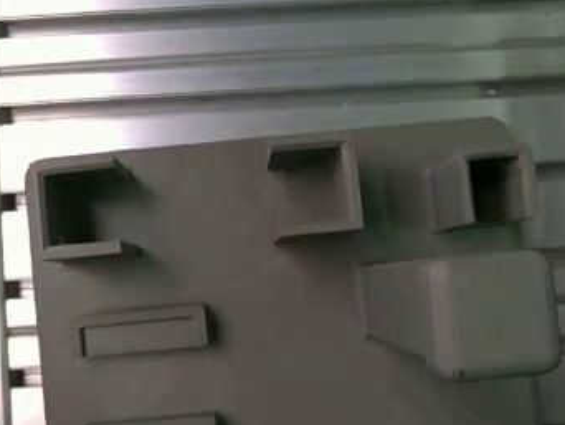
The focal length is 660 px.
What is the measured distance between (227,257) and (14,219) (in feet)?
0.322

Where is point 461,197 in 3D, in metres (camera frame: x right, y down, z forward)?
(0.068, -0.005, 0.257)

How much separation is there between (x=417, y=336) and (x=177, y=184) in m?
0.148

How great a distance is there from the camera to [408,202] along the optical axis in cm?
29.5

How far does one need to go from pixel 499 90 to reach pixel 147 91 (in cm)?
16.0

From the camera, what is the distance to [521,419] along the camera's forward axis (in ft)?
0.954

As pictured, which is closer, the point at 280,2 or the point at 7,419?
the point at 7,419

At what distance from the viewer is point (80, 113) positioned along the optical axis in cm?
29.7

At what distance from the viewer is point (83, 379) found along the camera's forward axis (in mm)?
277

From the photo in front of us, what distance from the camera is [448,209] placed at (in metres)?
0.272

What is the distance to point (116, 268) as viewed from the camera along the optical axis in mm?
283

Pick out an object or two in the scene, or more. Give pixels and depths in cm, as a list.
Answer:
- grey fixture block [291,348]: 28.4 cm

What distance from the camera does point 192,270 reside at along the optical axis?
0.284 metres

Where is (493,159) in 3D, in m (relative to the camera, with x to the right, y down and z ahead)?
(0.083, -0.021, 0.267)

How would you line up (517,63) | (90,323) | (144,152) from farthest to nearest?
(517,63), (144,152), (90,323)

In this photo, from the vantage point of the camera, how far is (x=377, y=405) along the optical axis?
285mm

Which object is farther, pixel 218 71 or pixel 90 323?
pixel 218 71

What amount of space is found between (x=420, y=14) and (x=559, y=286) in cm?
13.9
